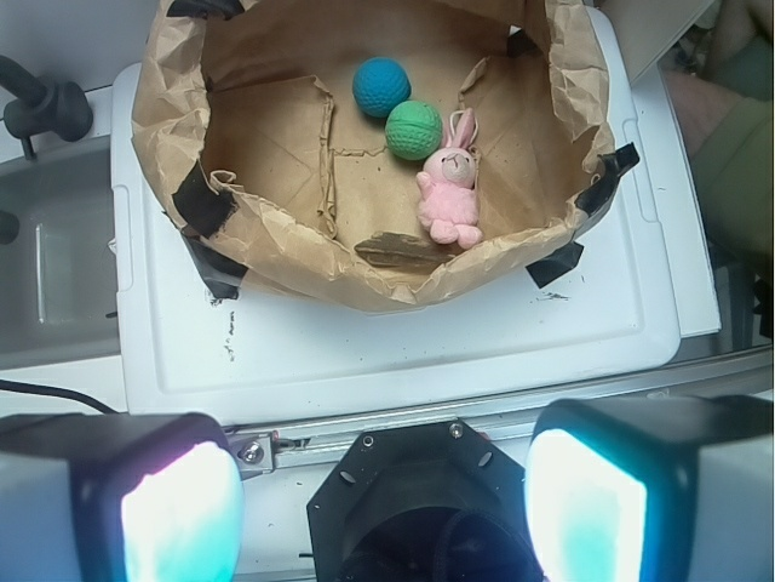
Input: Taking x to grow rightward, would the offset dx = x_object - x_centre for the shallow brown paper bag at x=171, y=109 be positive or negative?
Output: Negative
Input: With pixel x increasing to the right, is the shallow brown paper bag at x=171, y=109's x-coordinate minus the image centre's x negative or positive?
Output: Negative
